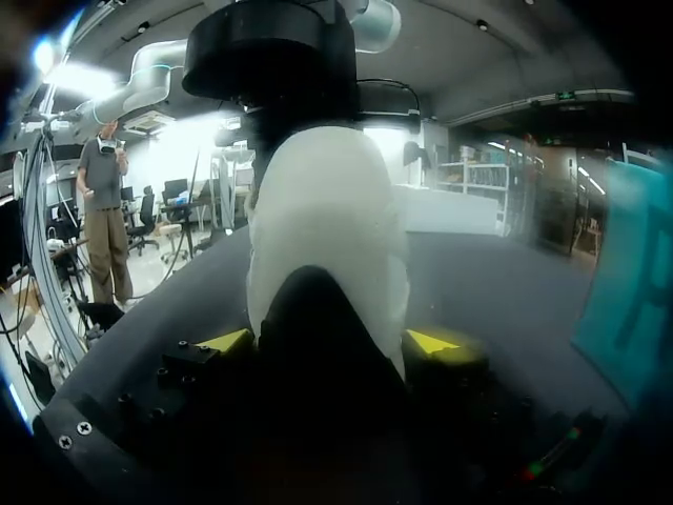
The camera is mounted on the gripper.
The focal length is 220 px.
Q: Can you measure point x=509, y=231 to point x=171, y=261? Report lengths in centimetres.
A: It comes to 489.9 cm.
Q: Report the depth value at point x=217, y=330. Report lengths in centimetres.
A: The camera is 14.4 cm from point x=217, y=330.
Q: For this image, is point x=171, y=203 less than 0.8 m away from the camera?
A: No
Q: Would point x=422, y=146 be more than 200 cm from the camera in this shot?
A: Yes
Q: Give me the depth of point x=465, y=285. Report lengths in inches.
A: I'd estimate 8.3 in.
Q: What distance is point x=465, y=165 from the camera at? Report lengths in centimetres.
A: I'd say 349.9 cm.
